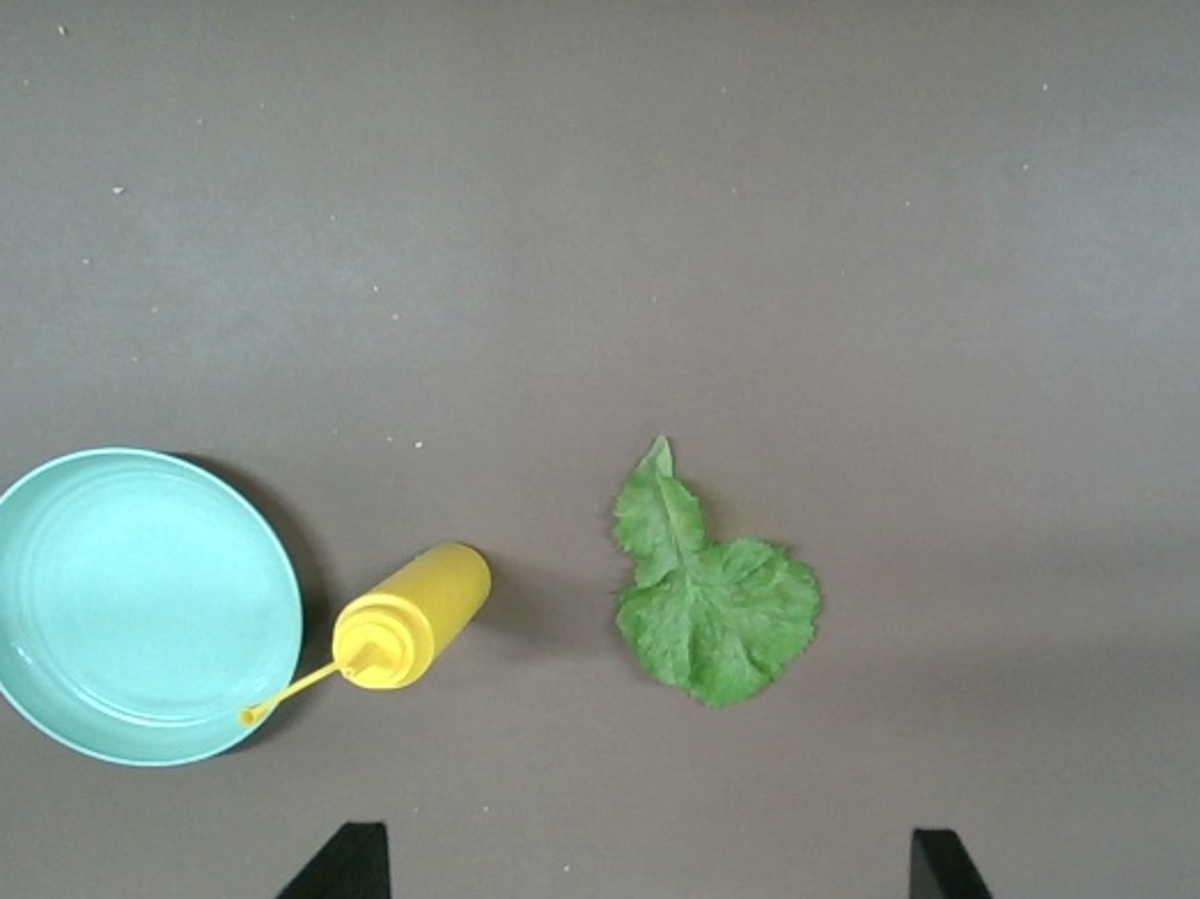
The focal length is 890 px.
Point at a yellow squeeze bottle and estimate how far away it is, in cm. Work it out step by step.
Pixel: (416, 618)
Edge pixels: (340, 618), (409, 685)
Size in pixels = √((409 − 340)² + (685 − 618)²) = 96 px
True size ≈ 4.5 cm
Depth = focal length × true size ÷ size in pixels = 890 × 4.5 ÷ 96 = 41.7 cm
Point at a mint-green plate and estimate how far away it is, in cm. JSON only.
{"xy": [136, 604], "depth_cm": 55.0}
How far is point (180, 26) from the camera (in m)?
0.499
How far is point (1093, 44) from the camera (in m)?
0.507
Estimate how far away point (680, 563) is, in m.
0.545
